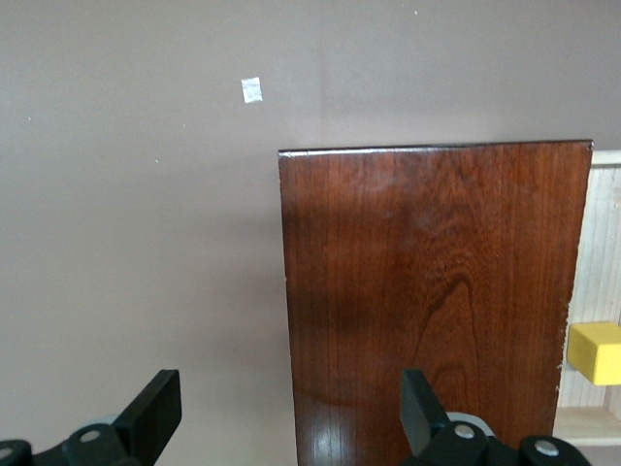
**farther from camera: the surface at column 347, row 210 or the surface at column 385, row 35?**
The surface at column 385, row 35

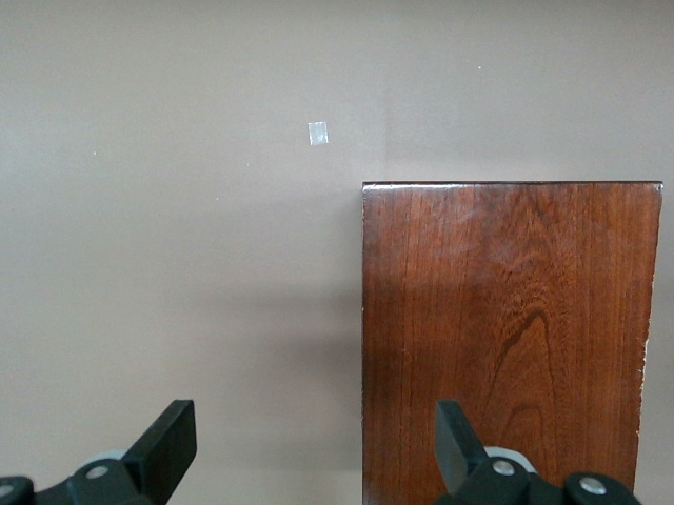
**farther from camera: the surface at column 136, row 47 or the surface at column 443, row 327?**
The surface at column 136, row 47

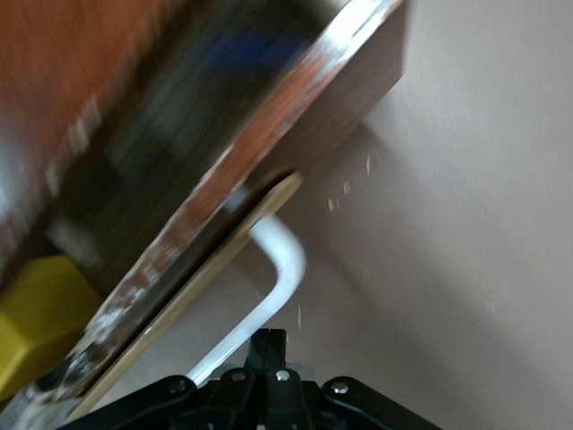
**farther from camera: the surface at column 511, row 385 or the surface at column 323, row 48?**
The surface at column 511, row 385

